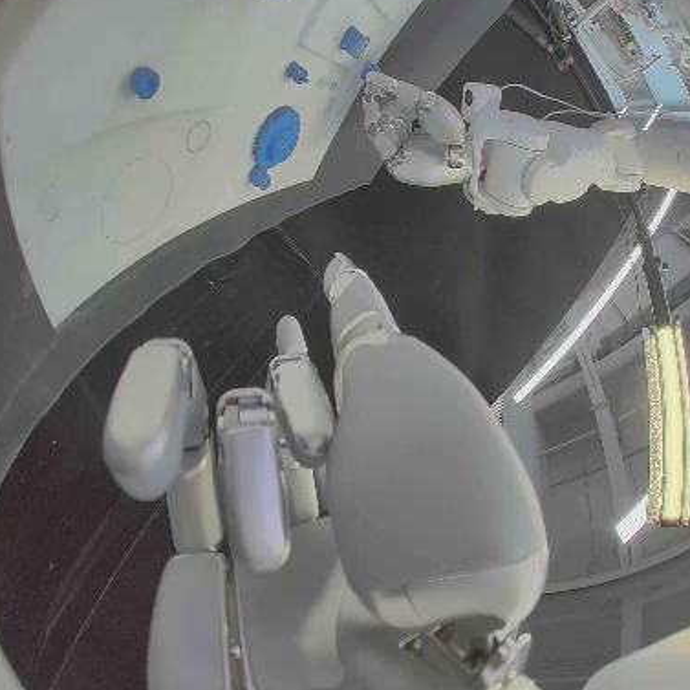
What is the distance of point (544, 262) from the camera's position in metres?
0.957

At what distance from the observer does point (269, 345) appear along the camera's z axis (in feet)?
2.771

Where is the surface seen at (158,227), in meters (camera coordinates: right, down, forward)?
(-0.178, -0.092, 0.190)

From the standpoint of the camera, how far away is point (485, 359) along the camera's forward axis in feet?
3.881

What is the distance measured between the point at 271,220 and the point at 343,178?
238 mm

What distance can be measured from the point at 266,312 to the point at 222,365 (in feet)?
0.698

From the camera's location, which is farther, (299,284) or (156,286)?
(299,284)

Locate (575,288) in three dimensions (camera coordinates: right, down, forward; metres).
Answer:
(1.221, -0.270, 0.953)

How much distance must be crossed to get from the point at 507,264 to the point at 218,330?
125.0 centimetres

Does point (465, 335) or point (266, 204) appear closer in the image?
point (266, 204)

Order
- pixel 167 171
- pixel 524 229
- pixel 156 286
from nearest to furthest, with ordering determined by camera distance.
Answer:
pixel 167 171 < pixel 156 286 < pixel 524 229

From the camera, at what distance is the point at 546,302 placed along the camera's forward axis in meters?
1.014

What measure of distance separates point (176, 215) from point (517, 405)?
294.8 centimetres

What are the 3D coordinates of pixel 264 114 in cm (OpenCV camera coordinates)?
(-8.5, -19.1, 20.9)

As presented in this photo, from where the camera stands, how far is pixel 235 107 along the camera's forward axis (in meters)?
0.172

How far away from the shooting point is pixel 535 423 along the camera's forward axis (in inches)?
97.58

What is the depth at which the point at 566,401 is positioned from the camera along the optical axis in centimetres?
225.9

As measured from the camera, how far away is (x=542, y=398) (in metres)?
2.504

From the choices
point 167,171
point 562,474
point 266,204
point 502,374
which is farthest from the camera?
point 562,474

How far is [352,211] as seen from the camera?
1.098 meters

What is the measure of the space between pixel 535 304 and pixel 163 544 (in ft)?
5.625

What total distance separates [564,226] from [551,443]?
7.815ft

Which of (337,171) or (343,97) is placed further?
(337,171)
